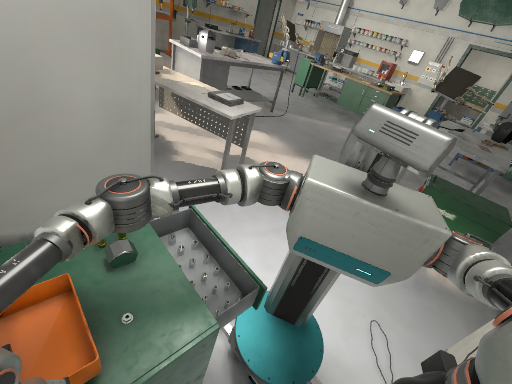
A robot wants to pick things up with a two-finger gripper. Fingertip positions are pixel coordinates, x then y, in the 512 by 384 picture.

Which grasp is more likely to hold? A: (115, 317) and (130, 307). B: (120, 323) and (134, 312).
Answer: B

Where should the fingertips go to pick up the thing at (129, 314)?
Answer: [[117, 325], [136, 310]]

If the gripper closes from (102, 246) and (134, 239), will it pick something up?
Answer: No

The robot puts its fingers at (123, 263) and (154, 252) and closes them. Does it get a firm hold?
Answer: No

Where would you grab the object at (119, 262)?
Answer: [[104, 257], [137, 248]]

